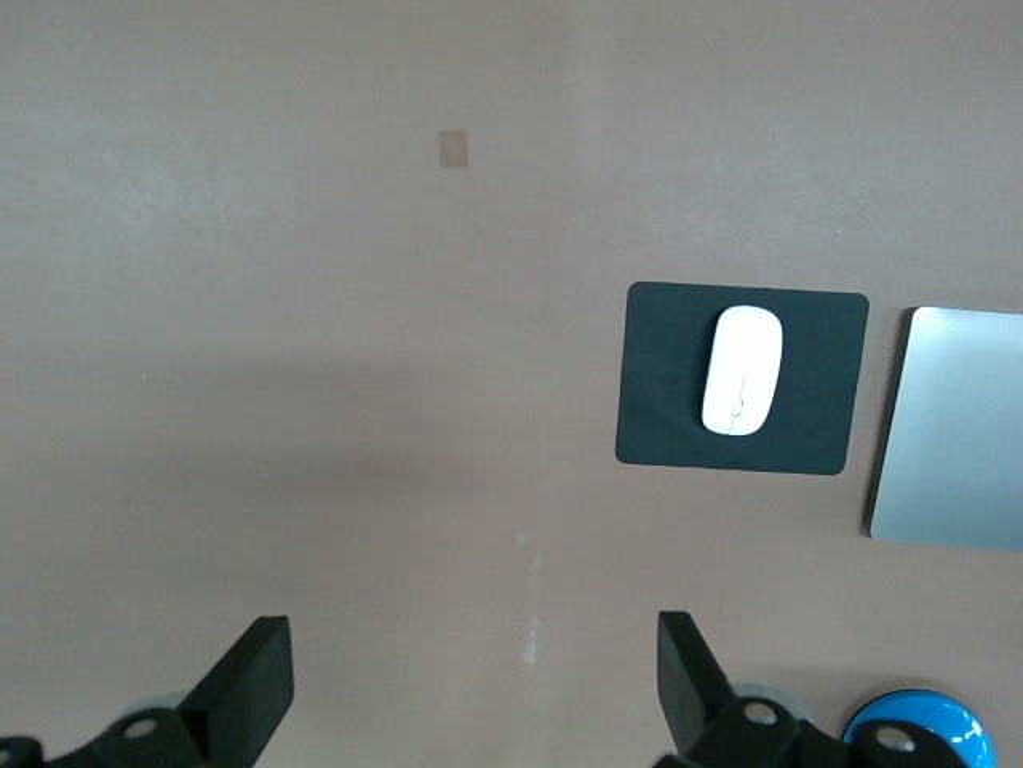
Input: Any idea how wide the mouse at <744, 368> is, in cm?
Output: Best guess: 5.6 cm.
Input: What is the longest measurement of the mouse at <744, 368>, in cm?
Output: around 11.0 cm
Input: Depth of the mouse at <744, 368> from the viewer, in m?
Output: That's 0.520 m.
